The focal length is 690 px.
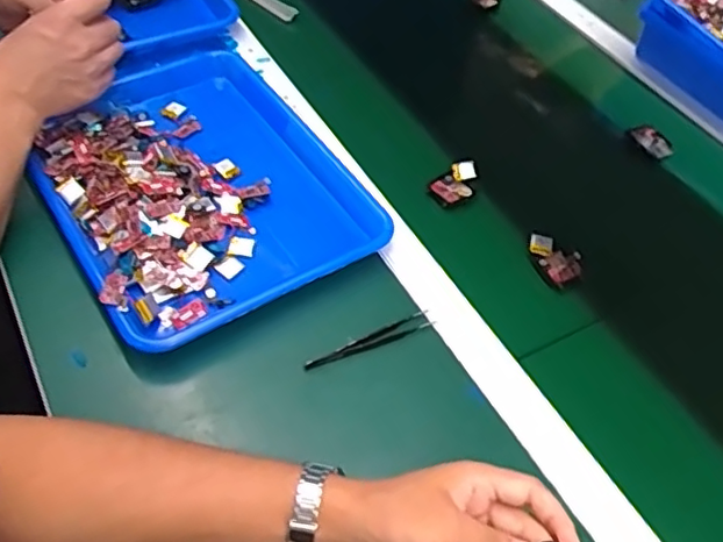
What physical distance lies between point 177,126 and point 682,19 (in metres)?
0.573

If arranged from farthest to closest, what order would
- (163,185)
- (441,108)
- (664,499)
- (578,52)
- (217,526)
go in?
1. (441,108)
2. (578,52)
3. (163,185)
4. (664,499)
5. (217,526)

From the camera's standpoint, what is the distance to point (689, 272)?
1.236 meters

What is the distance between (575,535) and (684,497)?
17.1 centimetres

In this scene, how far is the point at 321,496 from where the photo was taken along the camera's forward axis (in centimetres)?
42.0

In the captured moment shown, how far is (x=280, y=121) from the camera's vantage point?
0.700m

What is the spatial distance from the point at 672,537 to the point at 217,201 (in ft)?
1.516

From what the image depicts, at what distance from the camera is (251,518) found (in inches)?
16.38

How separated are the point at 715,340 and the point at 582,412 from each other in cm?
78.0

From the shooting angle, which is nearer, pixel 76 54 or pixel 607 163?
pixel 76 54

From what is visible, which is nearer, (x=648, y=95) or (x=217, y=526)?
(x=217, y=526)

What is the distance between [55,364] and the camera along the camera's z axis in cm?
52.0

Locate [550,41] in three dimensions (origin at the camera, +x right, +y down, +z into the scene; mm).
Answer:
(322, -391, 1179)

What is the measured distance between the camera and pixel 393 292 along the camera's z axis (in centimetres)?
57.5

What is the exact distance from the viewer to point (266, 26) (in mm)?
835

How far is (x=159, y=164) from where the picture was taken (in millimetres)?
636

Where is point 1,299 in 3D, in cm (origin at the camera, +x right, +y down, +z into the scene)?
(-34.6, 2.7, 66.5)

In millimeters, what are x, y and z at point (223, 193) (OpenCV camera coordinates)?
(-127, -71, 637)

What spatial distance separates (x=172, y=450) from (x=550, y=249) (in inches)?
14.66

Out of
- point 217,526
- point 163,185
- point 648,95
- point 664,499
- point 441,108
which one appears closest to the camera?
point 217,526

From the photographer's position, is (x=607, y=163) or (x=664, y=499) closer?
(x=664, y=499)

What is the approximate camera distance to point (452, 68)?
6.032ft

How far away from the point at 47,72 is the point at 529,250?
1.456ft
